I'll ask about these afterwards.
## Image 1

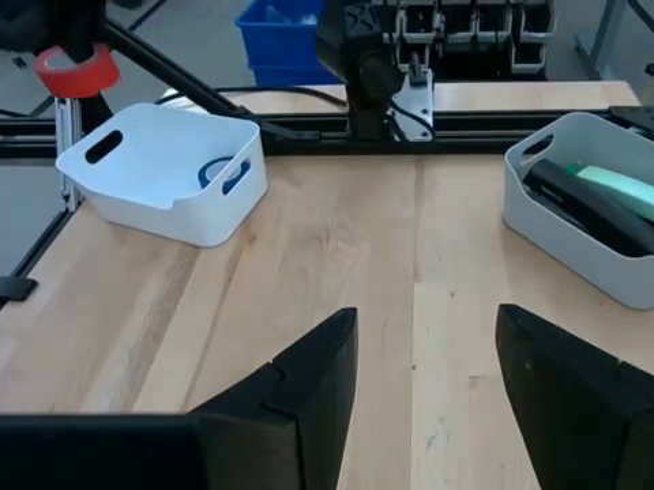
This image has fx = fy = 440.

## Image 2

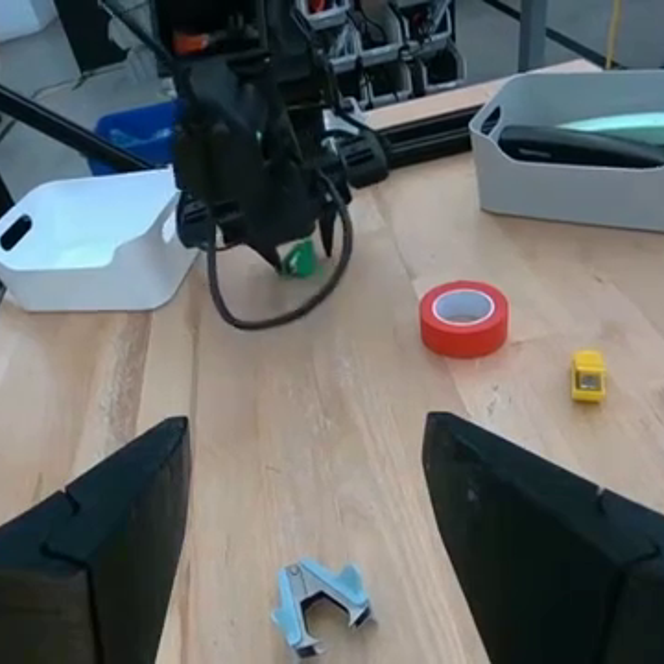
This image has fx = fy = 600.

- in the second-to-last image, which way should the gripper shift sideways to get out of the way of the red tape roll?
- right
